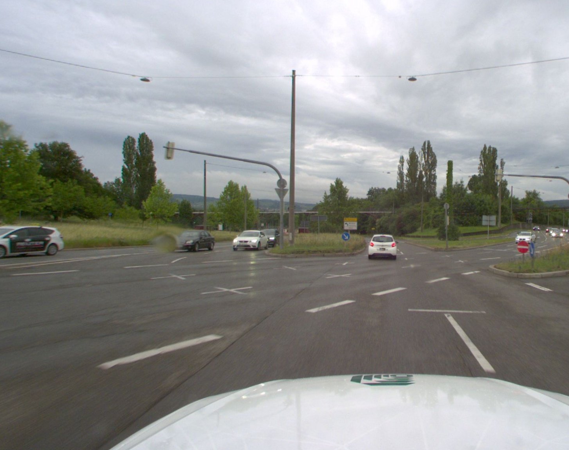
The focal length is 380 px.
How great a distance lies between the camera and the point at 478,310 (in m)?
6.97

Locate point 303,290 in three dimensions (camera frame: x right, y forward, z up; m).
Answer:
(0.59, 10.24, -1.71)

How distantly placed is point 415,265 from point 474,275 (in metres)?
4.52

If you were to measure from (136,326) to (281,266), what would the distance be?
10.6 m

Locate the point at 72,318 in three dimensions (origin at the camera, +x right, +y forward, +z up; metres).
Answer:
(-3.33, 7.29, -1.52)

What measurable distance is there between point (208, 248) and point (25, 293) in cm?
1845

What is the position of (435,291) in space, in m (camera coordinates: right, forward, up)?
(3.98, 9.39, -1.74)

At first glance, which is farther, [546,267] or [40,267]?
[40,267]

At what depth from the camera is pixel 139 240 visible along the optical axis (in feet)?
129

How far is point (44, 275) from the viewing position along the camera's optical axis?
525 inches

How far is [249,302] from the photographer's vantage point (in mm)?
8606

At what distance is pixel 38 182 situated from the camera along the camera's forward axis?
32.0 m

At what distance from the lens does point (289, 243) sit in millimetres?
27011

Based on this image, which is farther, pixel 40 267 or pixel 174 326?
pixel 40 267

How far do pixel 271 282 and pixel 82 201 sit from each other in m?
65.1

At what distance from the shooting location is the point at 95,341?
596 centimetres

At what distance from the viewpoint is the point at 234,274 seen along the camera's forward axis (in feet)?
45.9

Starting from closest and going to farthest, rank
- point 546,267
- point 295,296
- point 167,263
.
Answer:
point 295,296 < point 546,267 < point 167,263

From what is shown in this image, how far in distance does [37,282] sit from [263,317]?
7.53 metres

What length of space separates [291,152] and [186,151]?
22.1 ft

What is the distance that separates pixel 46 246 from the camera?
23.9 meters

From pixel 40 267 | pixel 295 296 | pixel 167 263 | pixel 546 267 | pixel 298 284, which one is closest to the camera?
pixel 295 296

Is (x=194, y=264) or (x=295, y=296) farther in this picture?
(x=194, y=264)
